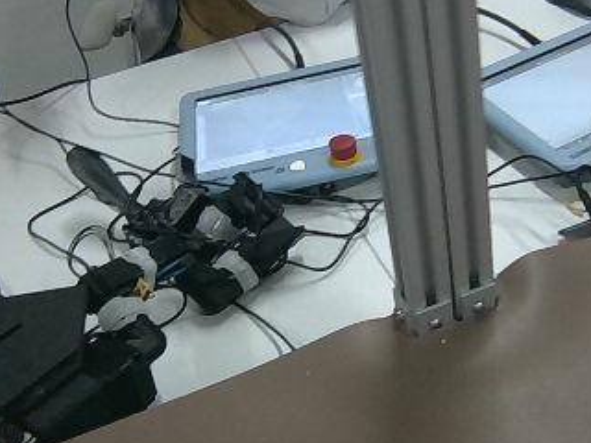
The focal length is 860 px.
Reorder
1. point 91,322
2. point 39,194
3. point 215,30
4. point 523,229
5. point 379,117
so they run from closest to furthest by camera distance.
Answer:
point 379,117
point 91,322
point 523,229
point 39,194
point 215,30

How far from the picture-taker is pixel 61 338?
0.614 meters

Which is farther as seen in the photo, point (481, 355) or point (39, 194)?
point (39, 194)

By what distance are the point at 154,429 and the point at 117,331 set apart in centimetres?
13.9

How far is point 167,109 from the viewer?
1072 mm

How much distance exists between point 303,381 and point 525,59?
0.553 meters

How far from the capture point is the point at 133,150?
1.018m

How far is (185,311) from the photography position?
2.605ft

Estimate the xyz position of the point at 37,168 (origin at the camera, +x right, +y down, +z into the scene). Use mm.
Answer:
(-298, -61, 1029)

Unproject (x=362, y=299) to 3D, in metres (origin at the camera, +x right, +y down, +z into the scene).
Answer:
(0.060, 0.070, 0.764)

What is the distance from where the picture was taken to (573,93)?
2.947 feet

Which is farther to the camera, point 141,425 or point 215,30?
point 215,30

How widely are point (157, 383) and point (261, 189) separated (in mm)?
199

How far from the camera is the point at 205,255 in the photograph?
0.795 meters

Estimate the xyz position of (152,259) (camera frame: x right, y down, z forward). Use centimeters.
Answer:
(-12.2, 3.3, 74.9)

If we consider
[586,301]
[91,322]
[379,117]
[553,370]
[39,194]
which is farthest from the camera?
[39,194]

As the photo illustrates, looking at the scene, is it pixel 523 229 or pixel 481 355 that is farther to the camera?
pixel 523 229

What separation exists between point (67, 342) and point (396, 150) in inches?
10.89

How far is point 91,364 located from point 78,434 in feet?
0.171

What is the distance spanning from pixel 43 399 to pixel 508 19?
30.82 inches

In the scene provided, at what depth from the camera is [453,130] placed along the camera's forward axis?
0.487m

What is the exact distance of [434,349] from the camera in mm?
564

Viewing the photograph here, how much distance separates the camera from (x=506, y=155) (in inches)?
34.34
